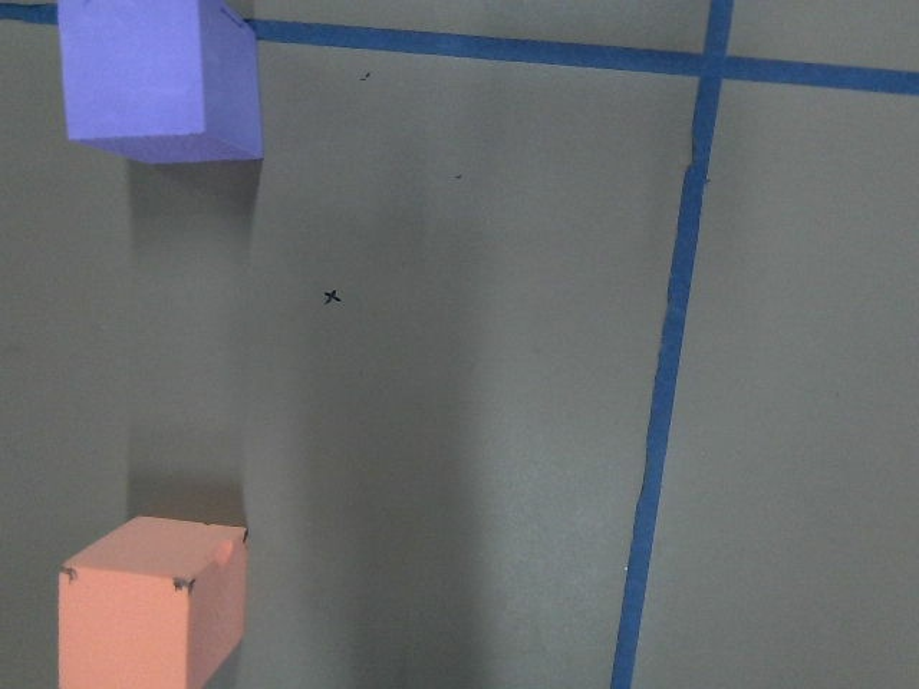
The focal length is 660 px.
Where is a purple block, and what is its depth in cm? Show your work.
Position in the image: (161, 72)
Edges: (63, 81), (257, 81)
Apparent size = 257 - 63 = 194 px
True size ≈ 8.1 cm
Distance = focal length * true size / apparent size = 660 * 8.1 / 194 = 27.6 cm
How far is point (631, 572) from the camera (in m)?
0.328
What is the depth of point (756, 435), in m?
0.316
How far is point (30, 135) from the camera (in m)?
0.333
